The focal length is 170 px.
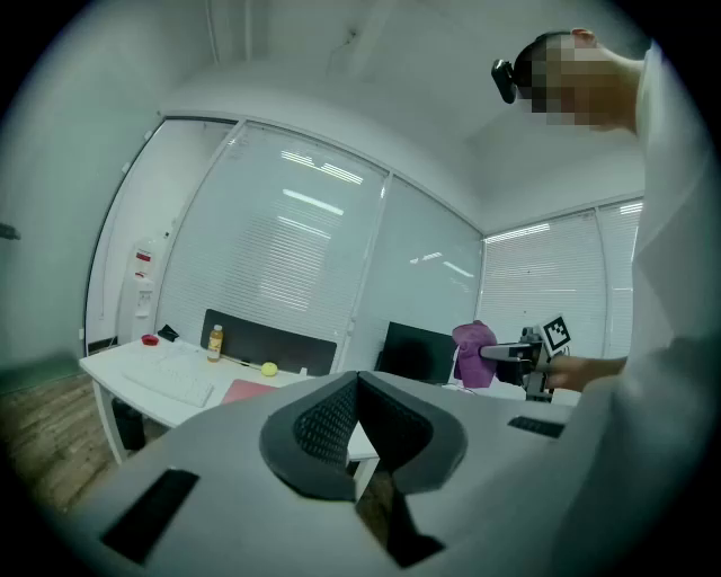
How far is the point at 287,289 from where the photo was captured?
96.4 cm

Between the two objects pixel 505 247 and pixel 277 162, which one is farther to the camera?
pixel 505 247

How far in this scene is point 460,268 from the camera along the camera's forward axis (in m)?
1.462

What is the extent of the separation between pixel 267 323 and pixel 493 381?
1849 millimetres

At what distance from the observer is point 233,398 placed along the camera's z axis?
0.517 metres

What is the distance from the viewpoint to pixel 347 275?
1.089 meters

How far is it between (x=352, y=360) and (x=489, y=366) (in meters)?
0.899

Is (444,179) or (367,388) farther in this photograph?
(444,179)

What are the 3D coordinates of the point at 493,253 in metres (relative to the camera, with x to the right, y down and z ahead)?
(1.462, -0.395, 1.508)

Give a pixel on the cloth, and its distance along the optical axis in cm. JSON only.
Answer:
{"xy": [472, 342], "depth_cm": 31.2}

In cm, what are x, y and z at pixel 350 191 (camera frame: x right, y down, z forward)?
(-4.2, -70.9, 111.8)

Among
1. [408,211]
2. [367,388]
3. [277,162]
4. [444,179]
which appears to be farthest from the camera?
[444,179]

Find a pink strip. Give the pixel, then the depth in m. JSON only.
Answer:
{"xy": [250, 390], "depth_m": 0.617}

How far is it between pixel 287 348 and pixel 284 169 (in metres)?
1.158

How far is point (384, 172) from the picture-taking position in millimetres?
1215

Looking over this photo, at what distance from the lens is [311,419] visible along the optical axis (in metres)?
0.061

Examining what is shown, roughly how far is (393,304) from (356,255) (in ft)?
1.436

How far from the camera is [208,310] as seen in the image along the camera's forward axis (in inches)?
30.22

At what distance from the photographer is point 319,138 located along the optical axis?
1.007m
